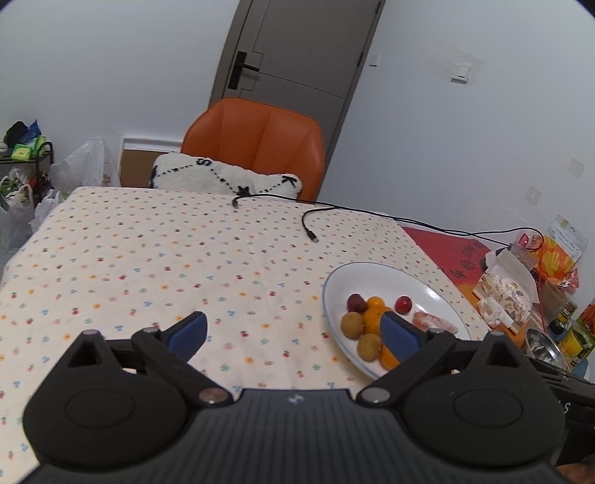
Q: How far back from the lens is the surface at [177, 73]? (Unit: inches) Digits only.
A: 49.5
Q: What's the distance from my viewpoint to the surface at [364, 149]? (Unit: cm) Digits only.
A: 155.6
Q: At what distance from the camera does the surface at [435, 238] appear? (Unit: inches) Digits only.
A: 27.5
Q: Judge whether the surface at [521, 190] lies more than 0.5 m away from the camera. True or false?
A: true
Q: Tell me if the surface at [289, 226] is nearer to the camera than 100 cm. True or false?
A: true
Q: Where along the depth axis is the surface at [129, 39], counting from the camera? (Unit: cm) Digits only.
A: 101.1
